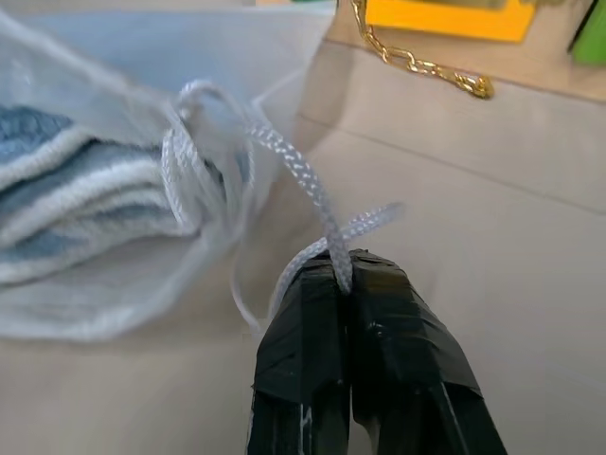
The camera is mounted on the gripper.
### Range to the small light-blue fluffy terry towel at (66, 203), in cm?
11.0 cm or so.

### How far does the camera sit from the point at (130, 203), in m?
It's about 0.116 m away.

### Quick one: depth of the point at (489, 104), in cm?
It's 24.6 cm away.

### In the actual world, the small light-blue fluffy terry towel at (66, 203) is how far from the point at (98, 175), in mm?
13 mm or so.

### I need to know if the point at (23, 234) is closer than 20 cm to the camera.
Yes.

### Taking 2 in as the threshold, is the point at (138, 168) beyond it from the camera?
Yes.

